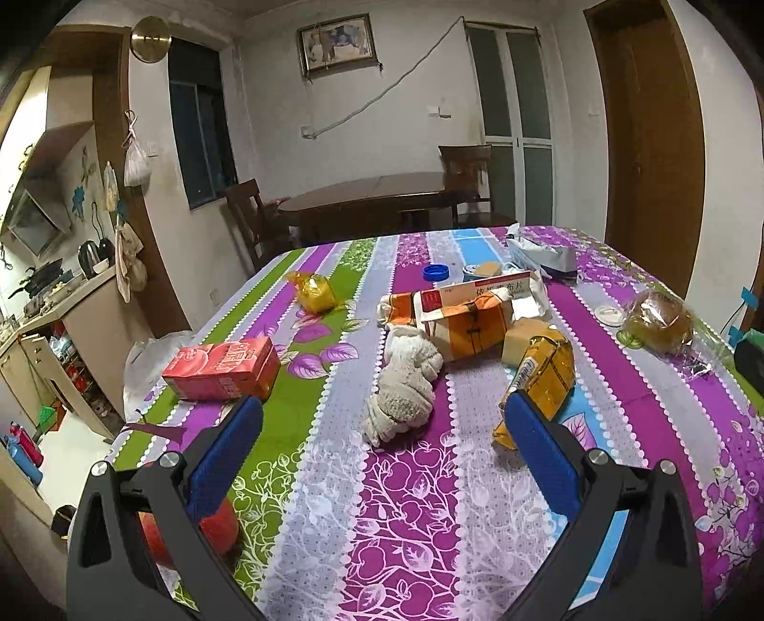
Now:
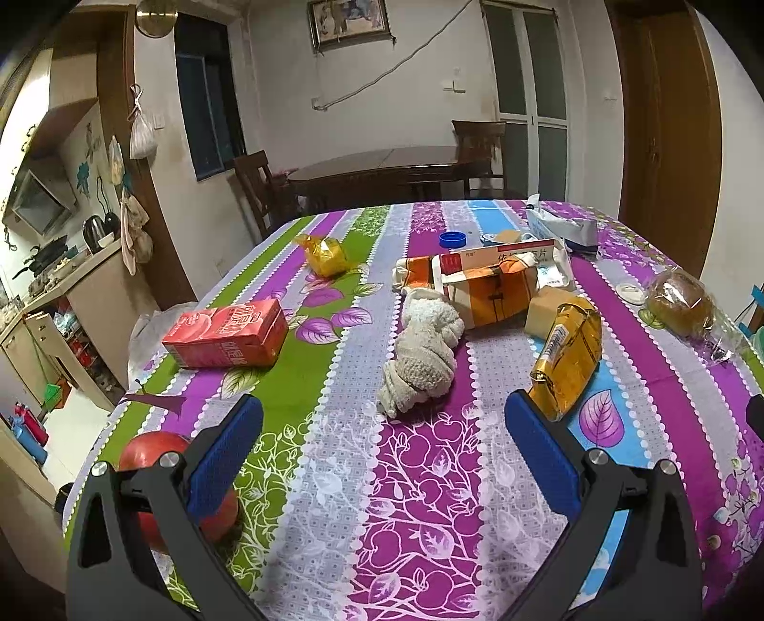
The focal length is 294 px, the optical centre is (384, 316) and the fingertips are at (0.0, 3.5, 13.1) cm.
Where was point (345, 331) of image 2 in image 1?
[333, 366]
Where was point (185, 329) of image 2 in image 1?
[183, 364]
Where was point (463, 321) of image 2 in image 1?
[442, 356]
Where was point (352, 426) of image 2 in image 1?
[340, 454]
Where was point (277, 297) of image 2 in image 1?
[269, 333]
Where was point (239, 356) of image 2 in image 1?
[235, 390]
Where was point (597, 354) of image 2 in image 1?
[569, 381]
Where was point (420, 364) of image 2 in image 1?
[399, 399]
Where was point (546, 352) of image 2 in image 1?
[514, 384]
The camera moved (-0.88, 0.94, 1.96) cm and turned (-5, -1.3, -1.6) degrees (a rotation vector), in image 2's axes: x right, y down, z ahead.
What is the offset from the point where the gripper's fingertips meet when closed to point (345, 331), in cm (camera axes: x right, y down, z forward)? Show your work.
Match in image 1: (333, 366)
Lens distortion: small
With the camera's turn undone = (333, 366) rotated by (5, 1.3, 1.6) degrees = (339, 338)
Parallax in y = 338 - 331 = 7 px, too small to triangulate
Depth by eye: about 27.6 cm
Right of the camera = (x - centre x) * depth / focal length = (345 - 384) * 27.6 / 294 = -3.7 cm
Down from the camera = (y - centre y) * depth / focal length = (331 - 316) * 27.6 / 294 = 1.4 cm
From the fingertips = (right, down, depth) - fingertips = (-3.7, 1.4, 27.6) - (0.0, 3.5, 13.1) = (-3.7, -2.1, 14.5) cm
Is that point where the fingertips would close? no
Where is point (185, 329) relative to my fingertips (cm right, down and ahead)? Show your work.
Match in image 1: (183, 364)
Lens distortion: too large to triangulate
Depth by eye: about 25.1 cm
Right of the camera: about -20.5 cm
Down from the camera: about 1.4 cm
From the fingertips = (right, down, depth) - fingertips = (-20.5, 1.4, 25.1) - (0.0, 3.5, 13.1) = (-20.5, -2.1, 12.0) cm
Is that point where the fingertips would close? no
